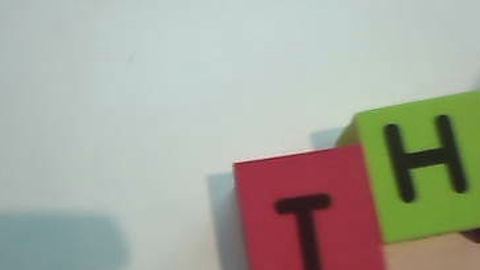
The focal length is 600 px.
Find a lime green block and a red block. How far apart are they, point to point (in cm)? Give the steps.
Lime green block: pixel (435, 172), depth ≈ 23.4 cm
Red block: pixel (312, 232), depth ≈ 22.9 cm
Offset in the image plane ≈ 5.3 cm
Depth offset = 23.4 − 22.9 = 0.5 cm
Distance = √(offset in the image plane² + depth offset²) = √(5.3² + 0.5²) = 5.3 cm
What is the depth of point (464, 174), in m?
0.234
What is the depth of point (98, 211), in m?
0.280
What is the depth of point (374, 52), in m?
0.295
